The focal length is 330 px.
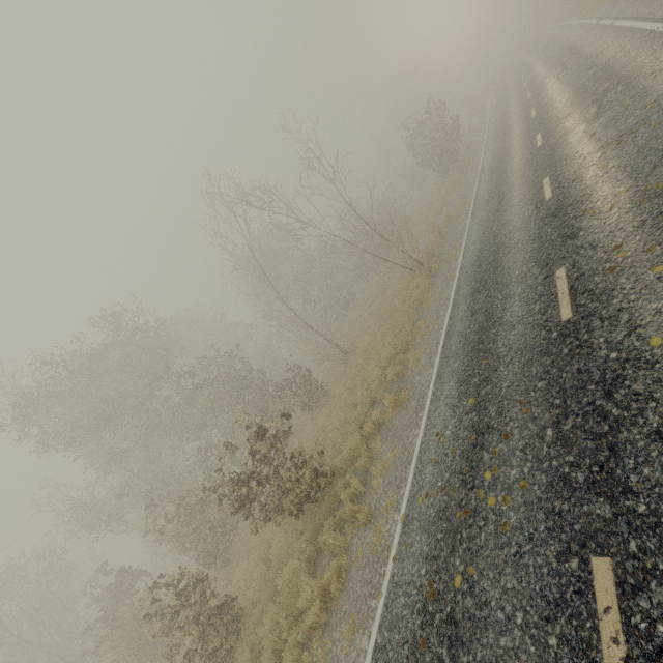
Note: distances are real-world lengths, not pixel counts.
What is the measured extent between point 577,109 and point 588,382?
11.2 metres

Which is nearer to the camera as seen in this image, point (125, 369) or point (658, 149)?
point (658, 149)

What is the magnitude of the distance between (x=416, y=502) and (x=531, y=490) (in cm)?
247

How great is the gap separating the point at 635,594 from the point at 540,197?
366 inches

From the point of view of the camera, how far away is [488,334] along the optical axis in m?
7.28

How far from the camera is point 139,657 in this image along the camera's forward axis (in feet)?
48.1

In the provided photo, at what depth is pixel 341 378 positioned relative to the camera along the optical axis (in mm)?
18750

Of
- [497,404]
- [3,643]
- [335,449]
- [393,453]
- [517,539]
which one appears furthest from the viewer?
[3,643]

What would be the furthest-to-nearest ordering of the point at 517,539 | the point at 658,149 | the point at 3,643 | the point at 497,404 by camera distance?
the point at 3,643, the point at 658,149, the point at 497,404, the point at 517,539

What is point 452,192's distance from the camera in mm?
24219

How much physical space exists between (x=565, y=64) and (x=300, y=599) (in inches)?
942

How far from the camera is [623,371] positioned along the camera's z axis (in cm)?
398

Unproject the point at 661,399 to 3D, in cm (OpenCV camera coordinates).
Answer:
(342, 70, 343)

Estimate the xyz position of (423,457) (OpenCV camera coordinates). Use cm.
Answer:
(188, 258, 679)

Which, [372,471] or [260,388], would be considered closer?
[372,471]

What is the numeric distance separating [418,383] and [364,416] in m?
3.04

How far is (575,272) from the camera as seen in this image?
19.2ft

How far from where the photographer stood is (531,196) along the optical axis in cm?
973

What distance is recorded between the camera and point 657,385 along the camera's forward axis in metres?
3.54

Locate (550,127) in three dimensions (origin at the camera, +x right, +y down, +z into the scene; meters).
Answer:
(7.96, -7.40, 12.05)

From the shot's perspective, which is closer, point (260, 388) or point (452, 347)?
point (452, 347)

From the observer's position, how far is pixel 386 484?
7.77 meters

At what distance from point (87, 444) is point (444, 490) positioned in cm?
1906
